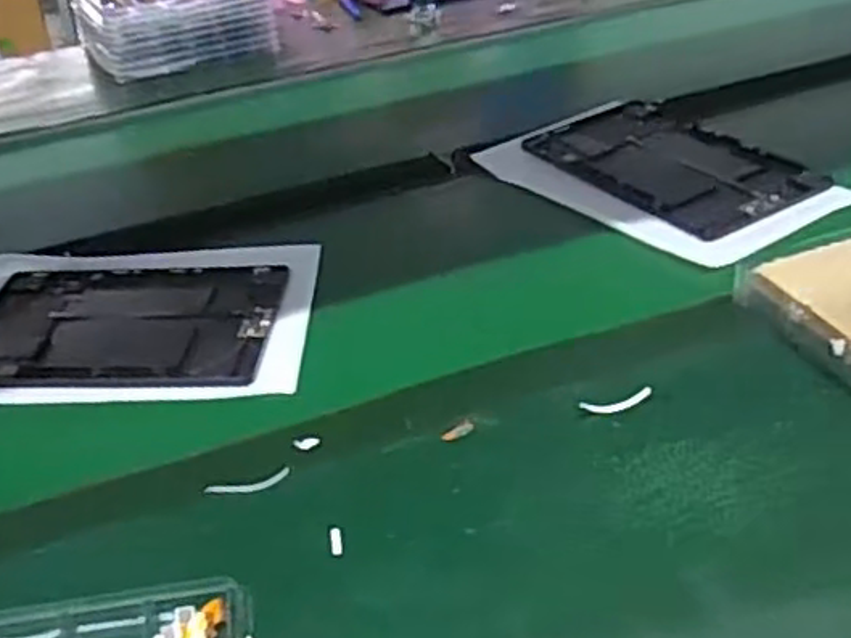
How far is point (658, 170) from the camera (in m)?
0.88
